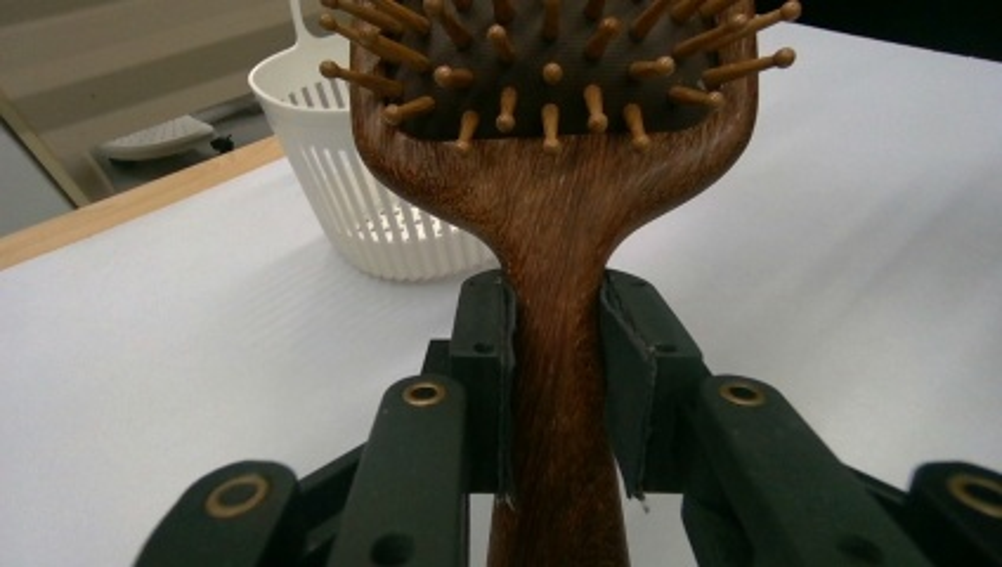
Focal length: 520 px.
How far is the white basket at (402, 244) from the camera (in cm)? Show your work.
Real span ≈ 13.3 cm
Edges: (279, 55), (431, 277)
Span in pixels = √((431 − 279)² + (277 − 55)²) = 269 px
Distance = focal length × real span / span in pixels = 520 × 13.3 / 269 = 25.7 cm
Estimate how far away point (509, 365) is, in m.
0.076
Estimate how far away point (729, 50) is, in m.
0.086
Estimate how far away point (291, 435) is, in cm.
21.3
